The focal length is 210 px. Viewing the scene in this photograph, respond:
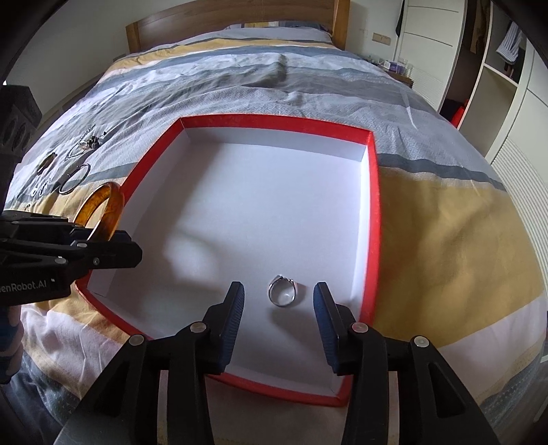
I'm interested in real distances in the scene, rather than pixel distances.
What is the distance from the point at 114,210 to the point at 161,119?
0.794 ft

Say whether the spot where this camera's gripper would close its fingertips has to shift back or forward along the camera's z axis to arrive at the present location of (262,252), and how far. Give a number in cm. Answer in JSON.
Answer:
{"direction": "forward", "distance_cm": 2.2}

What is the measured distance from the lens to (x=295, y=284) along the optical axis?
13.6 cm

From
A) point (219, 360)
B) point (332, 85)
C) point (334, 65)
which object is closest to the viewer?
point (219, 360)

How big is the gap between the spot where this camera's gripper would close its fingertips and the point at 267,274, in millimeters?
18

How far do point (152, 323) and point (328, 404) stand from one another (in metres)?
0.126

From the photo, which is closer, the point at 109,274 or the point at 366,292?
the point at 366,292

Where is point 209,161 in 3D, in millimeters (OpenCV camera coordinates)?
(-72, -75, 202)

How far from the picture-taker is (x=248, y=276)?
5.57 inches

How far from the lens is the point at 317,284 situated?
113 millimetres

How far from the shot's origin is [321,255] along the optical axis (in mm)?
148

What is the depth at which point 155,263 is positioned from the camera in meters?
0.146

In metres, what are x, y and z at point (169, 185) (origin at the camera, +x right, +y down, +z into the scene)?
(-0.110, -0.049, 0.189)

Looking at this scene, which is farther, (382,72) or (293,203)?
(382,72)

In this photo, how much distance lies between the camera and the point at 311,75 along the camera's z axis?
37.9cm

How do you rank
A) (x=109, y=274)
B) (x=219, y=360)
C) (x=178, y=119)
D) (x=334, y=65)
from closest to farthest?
(x=219, y=360) < (x=109, y=274) < (x=178, y=119) < (x=334, y=65)

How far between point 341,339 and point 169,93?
20.66 inches

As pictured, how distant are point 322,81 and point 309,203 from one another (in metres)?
0.345

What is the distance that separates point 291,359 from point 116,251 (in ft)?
0.434

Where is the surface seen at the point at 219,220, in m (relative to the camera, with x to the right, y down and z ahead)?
(-0.047, -0.010, 0.165)

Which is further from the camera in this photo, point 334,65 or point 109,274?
point 334,65

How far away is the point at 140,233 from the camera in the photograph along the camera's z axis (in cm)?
16.1

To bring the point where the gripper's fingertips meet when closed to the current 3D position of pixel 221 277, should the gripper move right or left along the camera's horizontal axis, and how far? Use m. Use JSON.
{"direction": "left", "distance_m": 0.041}

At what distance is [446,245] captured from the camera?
142mm

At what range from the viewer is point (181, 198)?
179mm

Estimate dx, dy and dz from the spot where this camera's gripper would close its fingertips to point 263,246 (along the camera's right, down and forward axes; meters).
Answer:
(-0.012, -0.027, 0.024)

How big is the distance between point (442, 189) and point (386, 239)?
0.113 metres
